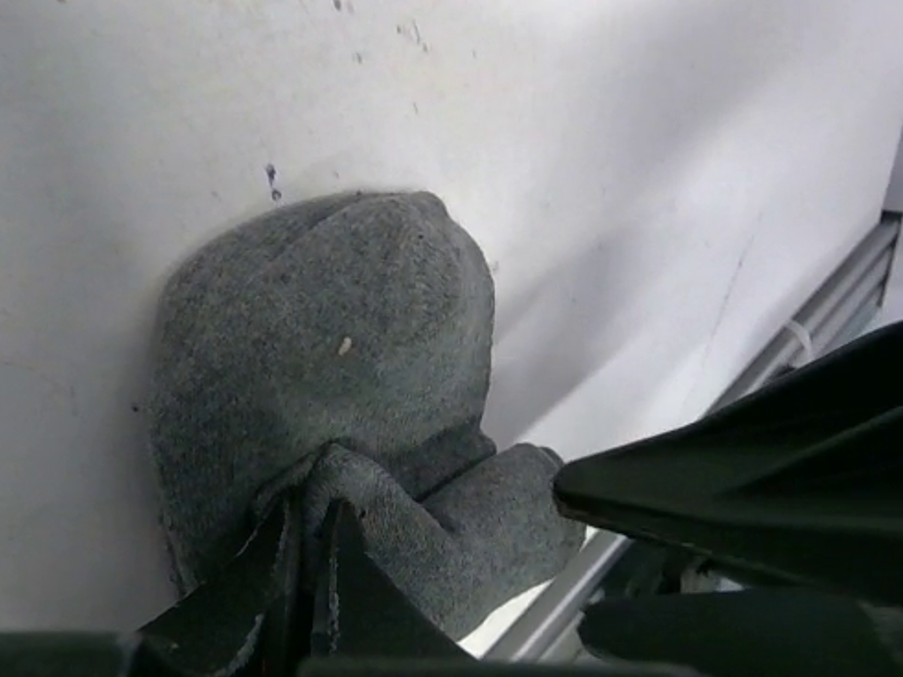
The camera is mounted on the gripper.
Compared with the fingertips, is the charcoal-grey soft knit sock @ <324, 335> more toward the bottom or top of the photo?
Top

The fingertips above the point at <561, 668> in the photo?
Yep

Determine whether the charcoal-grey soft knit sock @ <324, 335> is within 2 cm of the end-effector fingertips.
Nope

